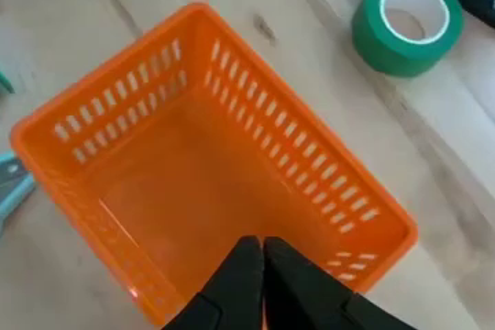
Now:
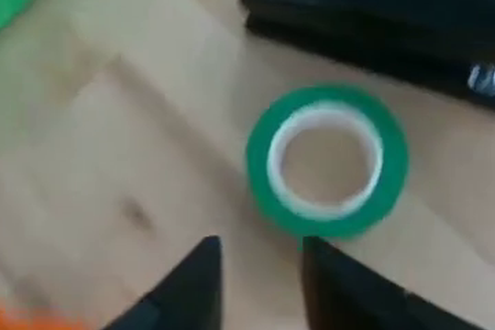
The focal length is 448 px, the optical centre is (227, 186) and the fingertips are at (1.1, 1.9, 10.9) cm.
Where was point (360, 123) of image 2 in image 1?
out of view
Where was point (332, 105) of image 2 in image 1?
out of view
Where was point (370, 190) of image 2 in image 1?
[441, 34]
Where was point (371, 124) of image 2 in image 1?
out of view
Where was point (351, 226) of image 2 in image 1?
[427, 52]
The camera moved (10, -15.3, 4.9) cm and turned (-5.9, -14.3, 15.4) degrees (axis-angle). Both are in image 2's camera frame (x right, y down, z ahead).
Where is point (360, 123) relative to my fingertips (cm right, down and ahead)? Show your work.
In image 1: out of view, so can't triangulate
Estimated depth ≈ 16.9 cm
Right of the camera = (x - centre x) · depth / focal length = (360 - 227) · 16.9 / 448 = 5.0 cm
Down from the camera = (y - centre y) · depth / focal length = (123 - 186) · 16.9 / 448 = -2.4 cm
Offset = (right, down, depth) - fingertips = (5.0, -2.4, 16.9) - (1.1, 1.9, 10.9) = (3.9, -4.3, 6.0) cm
Between the fingers? no
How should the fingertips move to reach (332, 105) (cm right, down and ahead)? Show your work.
In image 1: out of view, so can't triangulate
Estimated depth ≈ 17.2 cm
Right of the camera = (x - centre x) · depth / focal length = (332 - 227) · 17.2 / 448 = 4.0 cm
Down from the camera = (y - centre y) · depth / focal length = (105 - 186) · 17.2 / 448 = -3.1 cm
Offset = (right, down, depth) - fingertips = (4.0, -3.1, 17.2) - (1.1, 1.9, 10.9) = (2.9, -5.0, 6.3) cm
Between the fingers? no
